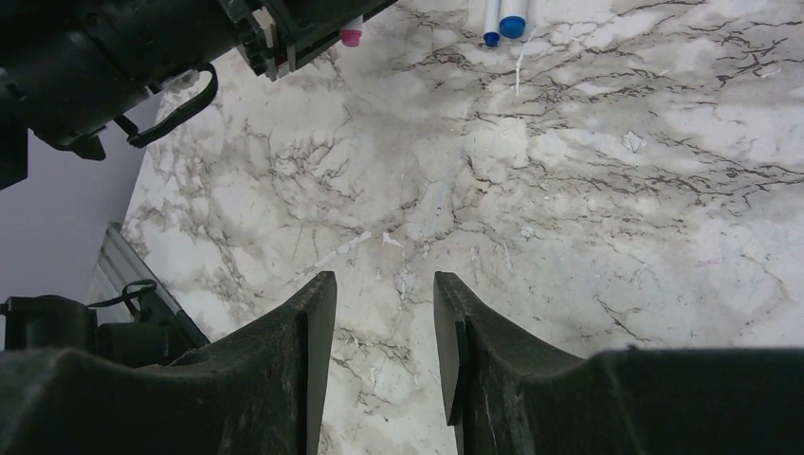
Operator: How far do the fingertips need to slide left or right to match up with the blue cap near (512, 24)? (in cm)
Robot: right 7.2
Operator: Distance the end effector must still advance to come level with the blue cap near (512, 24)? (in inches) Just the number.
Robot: 6.4
